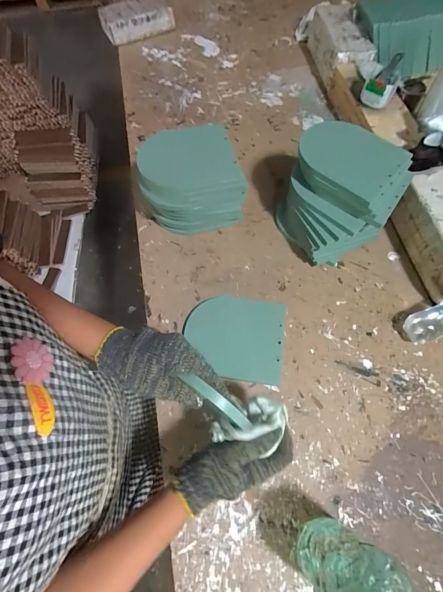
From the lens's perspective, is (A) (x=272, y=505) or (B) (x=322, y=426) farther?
(B) (x=322, y=426)

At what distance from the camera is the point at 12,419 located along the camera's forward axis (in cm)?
21.1

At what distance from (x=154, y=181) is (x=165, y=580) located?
129.8cm

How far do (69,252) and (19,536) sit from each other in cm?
147.4

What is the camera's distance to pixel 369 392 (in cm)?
50.8

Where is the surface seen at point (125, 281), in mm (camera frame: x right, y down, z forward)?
(-496, -76, 1568)

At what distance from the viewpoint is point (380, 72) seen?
66.8cm

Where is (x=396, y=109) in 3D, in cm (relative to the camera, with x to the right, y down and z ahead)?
(40.0, -42.4, 68.4)

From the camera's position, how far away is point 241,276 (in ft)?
1.94

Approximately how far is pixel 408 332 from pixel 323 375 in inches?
7.16

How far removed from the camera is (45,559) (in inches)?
8.93

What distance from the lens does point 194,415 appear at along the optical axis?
19.07 inches

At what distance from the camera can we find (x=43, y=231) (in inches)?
61.61

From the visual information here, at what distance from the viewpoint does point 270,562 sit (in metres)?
0.41

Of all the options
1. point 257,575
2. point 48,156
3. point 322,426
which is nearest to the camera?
point 257,575

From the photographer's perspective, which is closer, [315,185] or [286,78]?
[315,185]

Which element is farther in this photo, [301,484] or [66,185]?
[66,185]

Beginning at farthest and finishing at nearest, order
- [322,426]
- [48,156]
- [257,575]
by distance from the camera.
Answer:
[48,156], [322,426], [257,575]

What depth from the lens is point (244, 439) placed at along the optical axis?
35.4 cm

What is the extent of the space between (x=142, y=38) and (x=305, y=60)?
52.5 centimetres

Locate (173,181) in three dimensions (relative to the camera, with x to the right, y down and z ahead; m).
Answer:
(-0.088, -0.209, 0.553)

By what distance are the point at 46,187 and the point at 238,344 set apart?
4.956ft

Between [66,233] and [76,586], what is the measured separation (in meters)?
1.54
